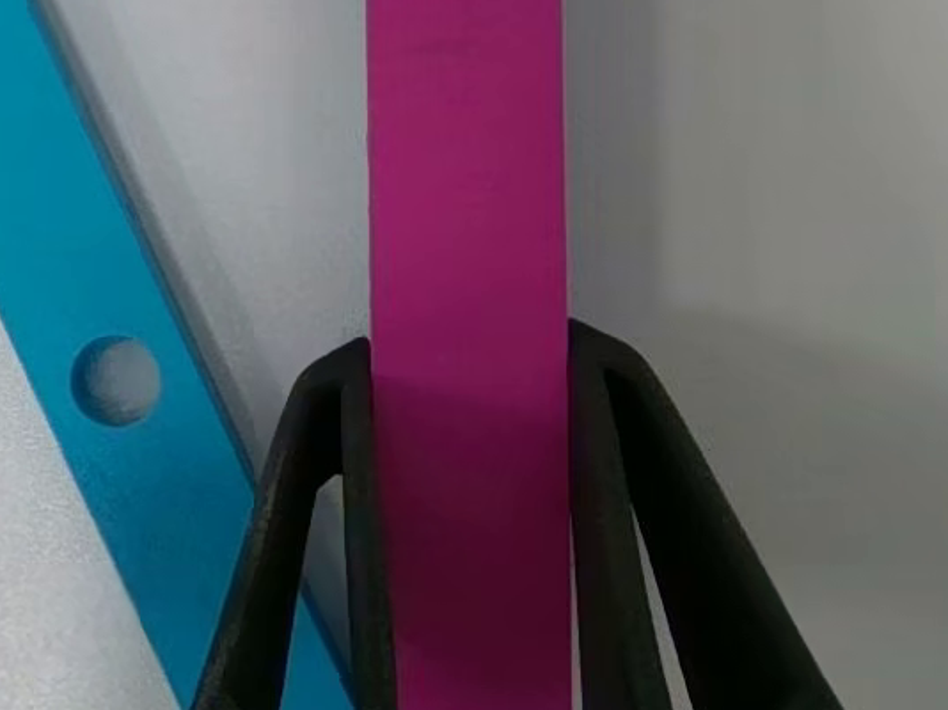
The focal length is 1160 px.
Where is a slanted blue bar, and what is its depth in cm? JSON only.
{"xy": [47, 286], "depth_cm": 12.8}
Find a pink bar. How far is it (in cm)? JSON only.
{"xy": [460, 126], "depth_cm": 11.3}
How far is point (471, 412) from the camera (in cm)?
11.6
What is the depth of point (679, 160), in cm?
12.9
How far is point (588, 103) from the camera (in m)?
0.130
